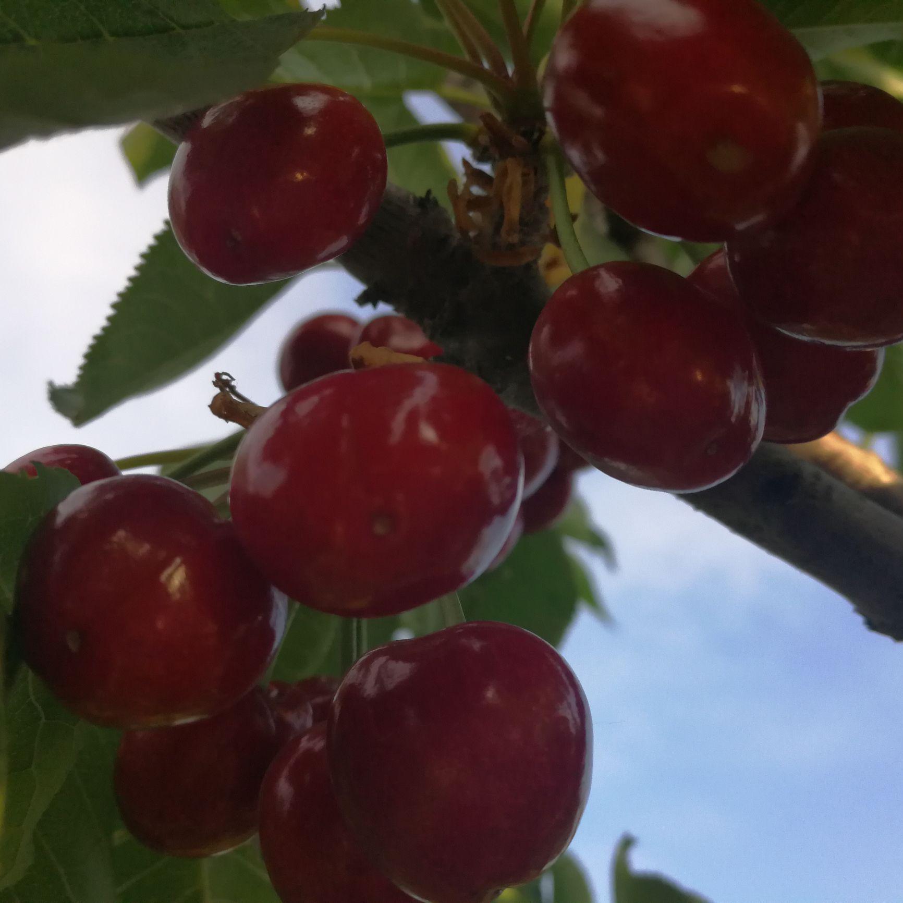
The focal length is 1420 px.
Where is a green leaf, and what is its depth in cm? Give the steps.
Pixel: (158, 330)
Opposite edges: (57, 410), (284, 282)
Size in the image = √((284 - 57)² + (410 - 282)²) = 261 px
Real size ≈ 3.4 cm
Depth = focal length · real size / size in the image = 1420 · 3.4 / 261 = 18.5 cm
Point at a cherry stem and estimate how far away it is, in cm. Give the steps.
Pixel: (416, 54)
Opposite edges: (313, 29), (510, 87)
Size in the image = √((510 - 313)² + (87 - 29)²) = 205 px
Real size ≈ 2.1 cm
Depth = focal length · real size / size in the image = 1420 · 2.1 / 205 = 14.5 cm
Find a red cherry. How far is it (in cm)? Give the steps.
Pixel: (377, 488)
Opposite edges: (239, 531), (515, 444)
Size in the image = √((515 - 239)² + (531 - 444)²) = 289 px
Real size ≈ 2.2 cm
Depth = focal length · real size / size in the image = 1420 · 2.2 / 289 = 10.8 cm
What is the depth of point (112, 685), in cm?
11.6
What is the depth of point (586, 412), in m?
0.118
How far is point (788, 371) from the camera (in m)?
0.134
